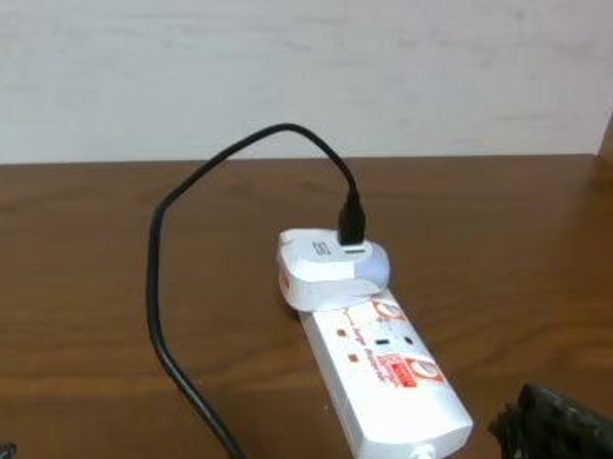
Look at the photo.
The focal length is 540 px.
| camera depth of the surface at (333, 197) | 54.6 cm |
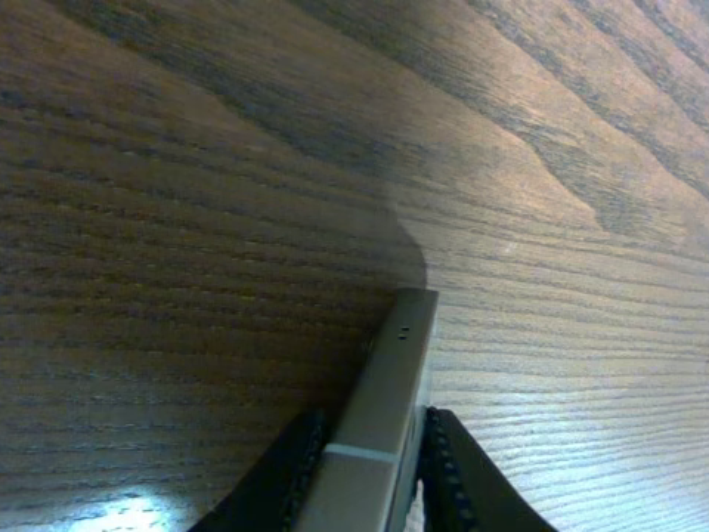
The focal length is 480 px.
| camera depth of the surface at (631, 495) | 17.7 cm |
